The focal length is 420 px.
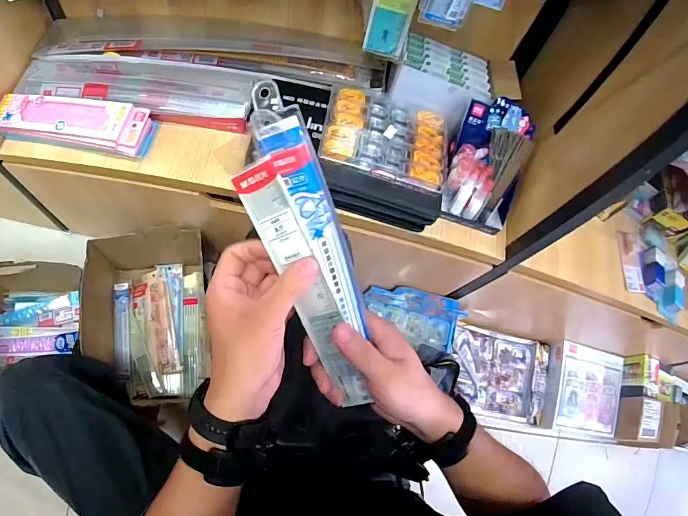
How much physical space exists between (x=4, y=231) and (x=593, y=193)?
1273 millimetres

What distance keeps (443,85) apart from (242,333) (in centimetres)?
45.9

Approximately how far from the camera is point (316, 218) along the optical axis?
0.988ft

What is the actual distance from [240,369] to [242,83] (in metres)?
0.498

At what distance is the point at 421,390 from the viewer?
0.321m

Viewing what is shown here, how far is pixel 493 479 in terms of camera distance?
1.135ft

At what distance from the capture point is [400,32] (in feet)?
1.542

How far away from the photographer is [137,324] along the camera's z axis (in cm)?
83.1

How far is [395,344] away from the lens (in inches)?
12.71

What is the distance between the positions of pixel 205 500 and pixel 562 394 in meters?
0.995

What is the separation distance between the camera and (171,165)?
1.895 ft

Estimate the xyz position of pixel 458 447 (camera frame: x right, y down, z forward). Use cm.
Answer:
(10.9, 16.0, 33.7)

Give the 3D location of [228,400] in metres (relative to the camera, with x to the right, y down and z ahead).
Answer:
(-0.080, 0.103, 0.283)

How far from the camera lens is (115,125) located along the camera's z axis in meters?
0.513

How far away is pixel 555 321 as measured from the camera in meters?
1.056

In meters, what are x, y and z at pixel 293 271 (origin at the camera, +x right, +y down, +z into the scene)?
(-0.037, 0.010, 0.307)
